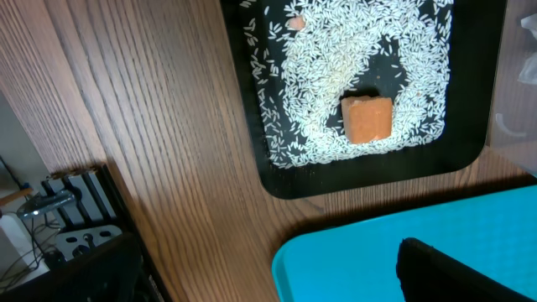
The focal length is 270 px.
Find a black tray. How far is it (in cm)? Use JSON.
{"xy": [277, 179], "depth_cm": 26.5}
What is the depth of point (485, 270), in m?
0.334
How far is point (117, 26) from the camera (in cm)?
21.3
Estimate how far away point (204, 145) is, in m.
0.256
